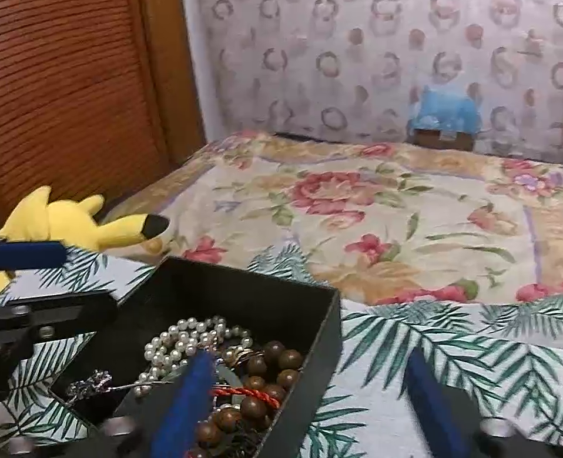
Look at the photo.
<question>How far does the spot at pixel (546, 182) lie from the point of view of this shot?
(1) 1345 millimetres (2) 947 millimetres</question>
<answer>(2) 947 millimetres</answer>
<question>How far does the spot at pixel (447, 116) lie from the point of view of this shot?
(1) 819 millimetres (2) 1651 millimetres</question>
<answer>(2) 1651 millimetres</answer>
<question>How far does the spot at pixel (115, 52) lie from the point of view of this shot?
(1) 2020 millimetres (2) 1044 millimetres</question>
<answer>(2) 1044 millimetres</answer>
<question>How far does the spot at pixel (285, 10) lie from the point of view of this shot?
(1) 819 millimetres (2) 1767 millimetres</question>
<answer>(2) 1767 millimetres</answer>
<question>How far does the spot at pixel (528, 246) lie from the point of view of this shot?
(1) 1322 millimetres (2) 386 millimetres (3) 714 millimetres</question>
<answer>(3) 714 millimetres</answer>
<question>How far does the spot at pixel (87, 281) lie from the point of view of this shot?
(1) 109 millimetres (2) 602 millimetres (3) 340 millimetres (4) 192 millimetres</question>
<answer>(3) 340 millimetres</answer>
